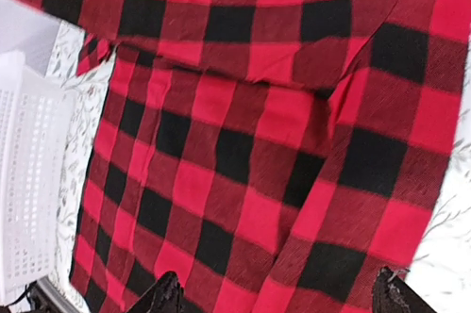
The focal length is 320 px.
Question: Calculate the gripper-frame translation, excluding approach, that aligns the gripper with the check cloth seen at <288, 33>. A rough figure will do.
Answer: 0.01 m to the right, 0.05 m up

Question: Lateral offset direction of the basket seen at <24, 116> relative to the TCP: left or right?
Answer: left

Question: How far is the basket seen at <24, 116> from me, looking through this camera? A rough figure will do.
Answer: 0.31 m

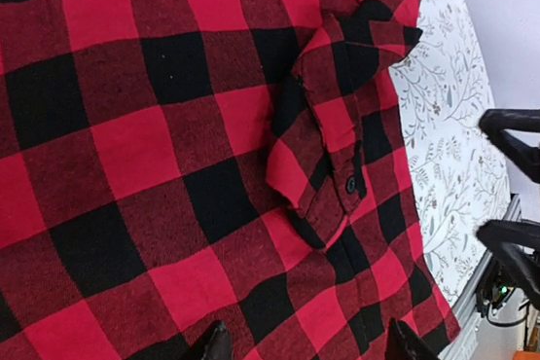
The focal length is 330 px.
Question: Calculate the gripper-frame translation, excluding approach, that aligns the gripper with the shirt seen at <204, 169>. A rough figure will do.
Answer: 0.06 m to the left, 0.01 m up

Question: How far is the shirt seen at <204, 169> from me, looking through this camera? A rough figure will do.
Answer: 0.18 m

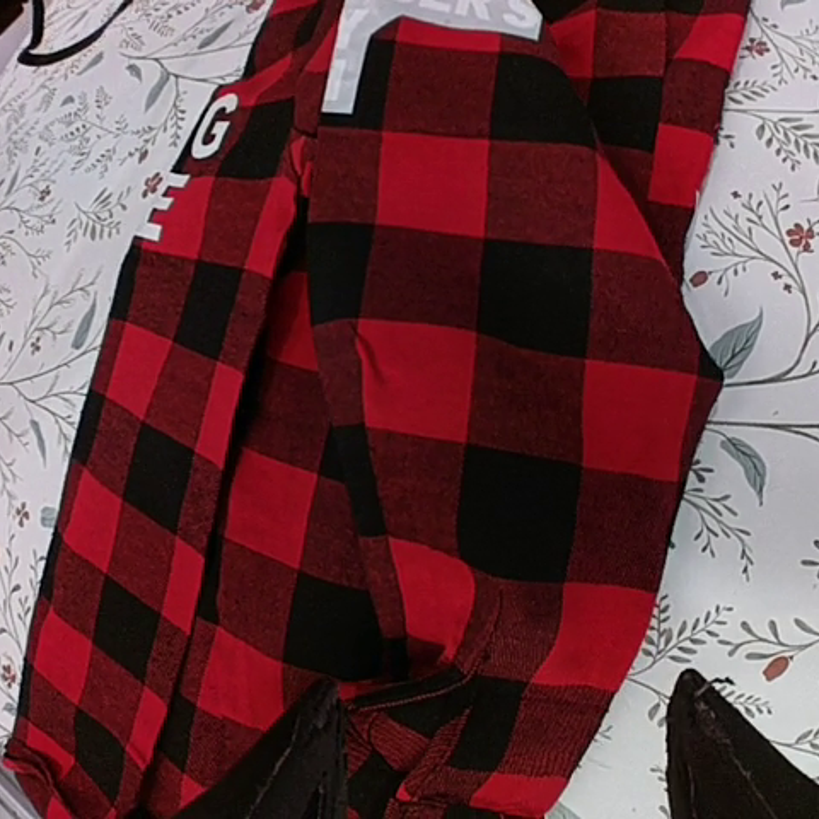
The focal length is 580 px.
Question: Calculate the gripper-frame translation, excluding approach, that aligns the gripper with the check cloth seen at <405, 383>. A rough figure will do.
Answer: 0.03 m to the left, 0.01 m up

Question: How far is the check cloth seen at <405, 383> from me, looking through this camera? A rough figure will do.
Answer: 0.19 m

